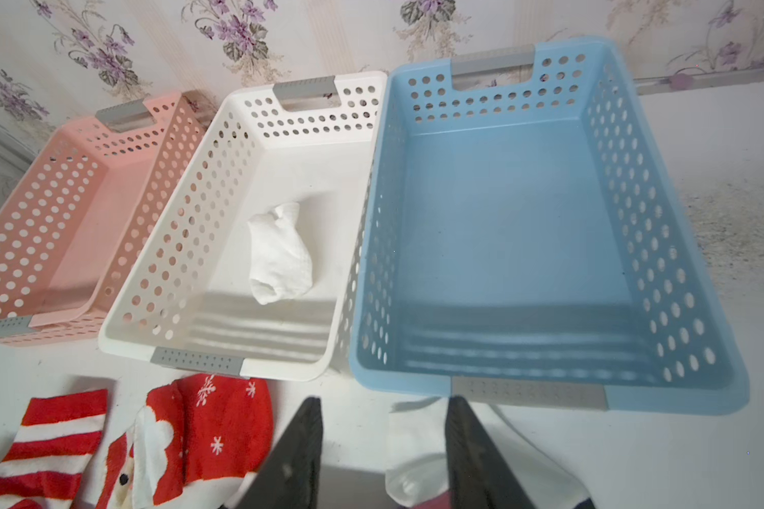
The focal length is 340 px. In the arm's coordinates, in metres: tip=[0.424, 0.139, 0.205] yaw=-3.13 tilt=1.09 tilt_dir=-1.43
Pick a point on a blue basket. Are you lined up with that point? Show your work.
Blue basket: at (535, 291)
Spot straight below the gripper: (445, 454)
Error right in the picture ~ 0.088 m
Error up in the picture ~ 0.109 m
Picture right, in the arm's axes = (cos(yaw), sin(yaw)) = (cos(-3.13), sin(-3.13)) = (-1.000, -0.012)
Picture up, in the arm's axes = (-sin(yaw), cos(yaw)) = (0.012, -1.000)
Move = error right * picture right + error up * picture up = 0.088 * (-1.000, -0.012) + 0.109 * (0.012, -1.000) = (-0.087, -0.110) m
Target = tip + move = (0.424, 0.139) + (-0.087, -0.110) = (0.337, 0.029) m
Length of the move = sqrt((-0.087)**2 + (-0.110)**2) = 0.140 m
Lined up (within 0.02 m)? 0.140 >= 0.02, so no
